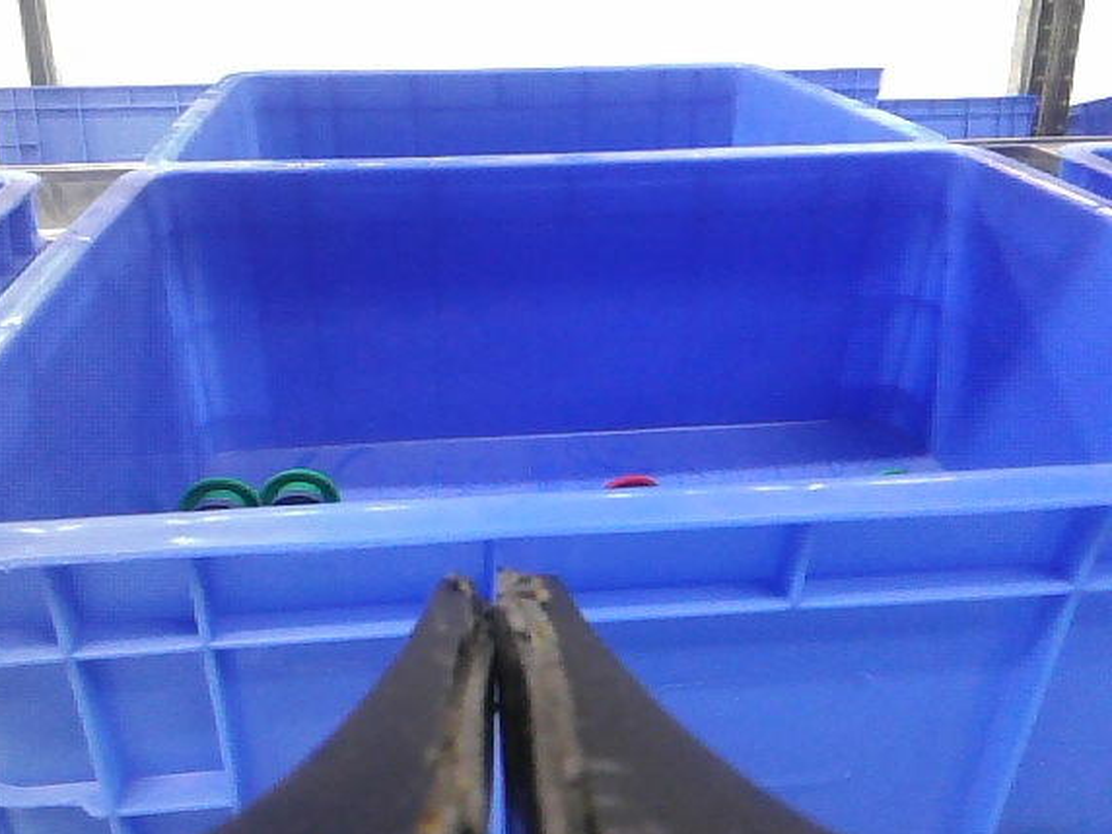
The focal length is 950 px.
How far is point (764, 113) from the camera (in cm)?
74.1
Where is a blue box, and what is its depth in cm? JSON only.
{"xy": [271, 115], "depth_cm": 77.3}
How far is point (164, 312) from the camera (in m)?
0.47
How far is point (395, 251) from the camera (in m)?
0.49
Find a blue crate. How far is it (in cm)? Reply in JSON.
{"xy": [43, 125], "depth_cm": 142.7}
